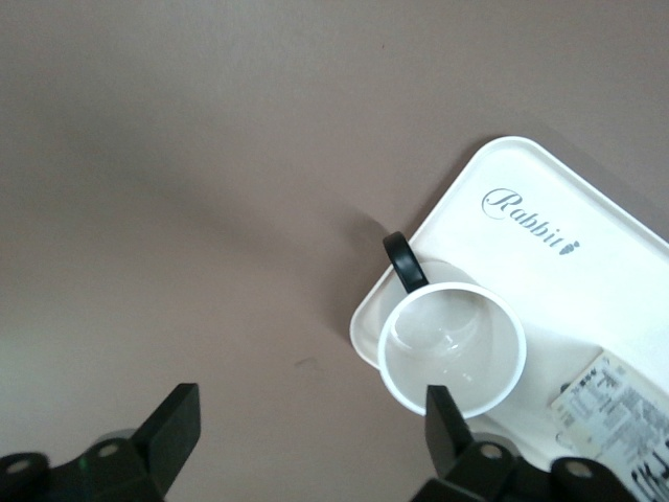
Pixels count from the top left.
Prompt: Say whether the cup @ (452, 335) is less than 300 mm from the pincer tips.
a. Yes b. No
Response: a.

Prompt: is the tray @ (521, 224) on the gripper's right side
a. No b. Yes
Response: b.

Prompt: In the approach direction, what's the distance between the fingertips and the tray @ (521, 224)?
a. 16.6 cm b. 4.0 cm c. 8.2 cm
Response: a.

